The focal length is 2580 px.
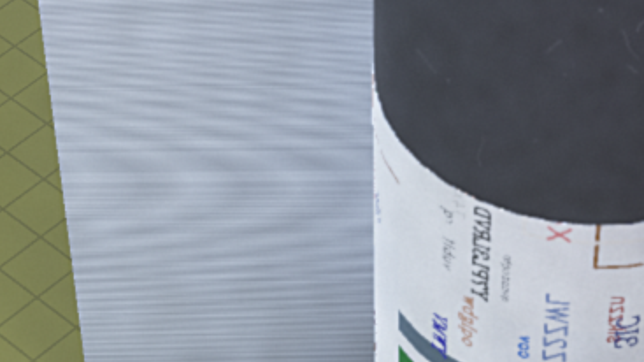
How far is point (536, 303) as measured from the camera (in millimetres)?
454

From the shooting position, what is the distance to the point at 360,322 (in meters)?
0.575

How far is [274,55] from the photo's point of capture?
51.6 cm

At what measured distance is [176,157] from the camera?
538mm

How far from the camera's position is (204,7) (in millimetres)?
507

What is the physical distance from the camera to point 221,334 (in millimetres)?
579

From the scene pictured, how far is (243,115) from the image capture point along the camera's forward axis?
52.9 cm

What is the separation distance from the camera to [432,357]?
1.579 feet

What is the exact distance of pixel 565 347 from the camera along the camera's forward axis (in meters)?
0.461

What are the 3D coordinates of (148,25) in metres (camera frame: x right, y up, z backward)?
(-0.034, 0.031, -0.511)
